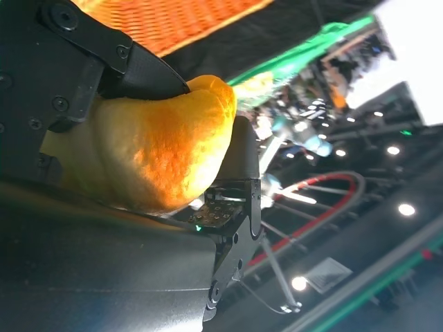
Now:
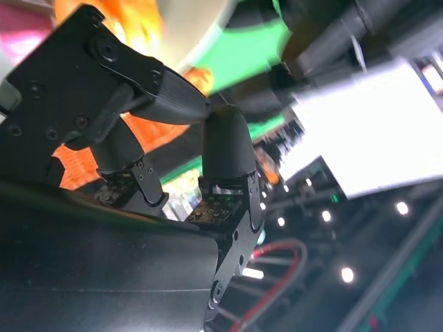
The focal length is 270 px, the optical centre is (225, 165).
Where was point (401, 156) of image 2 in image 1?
out of view
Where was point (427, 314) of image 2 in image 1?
out of view
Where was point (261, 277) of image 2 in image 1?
[314, 202]
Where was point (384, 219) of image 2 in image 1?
out of view
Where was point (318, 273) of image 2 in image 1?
[373, 205]
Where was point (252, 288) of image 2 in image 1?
[302, 212]
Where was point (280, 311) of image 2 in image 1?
[328, 234]
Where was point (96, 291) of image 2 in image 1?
on the gripper
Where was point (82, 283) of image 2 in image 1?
on the gripper
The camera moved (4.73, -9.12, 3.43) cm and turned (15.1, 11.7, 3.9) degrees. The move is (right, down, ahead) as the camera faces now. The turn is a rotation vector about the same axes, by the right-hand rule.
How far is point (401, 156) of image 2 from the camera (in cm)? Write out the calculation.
Same point in image 1: out of view, so can't triangulate
Depth ≈ 205.4 cm
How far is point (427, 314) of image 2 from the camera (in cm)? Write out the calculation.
Same point in image 1: out of view, so can't triangulate
Depth ≈ 230.9 cm
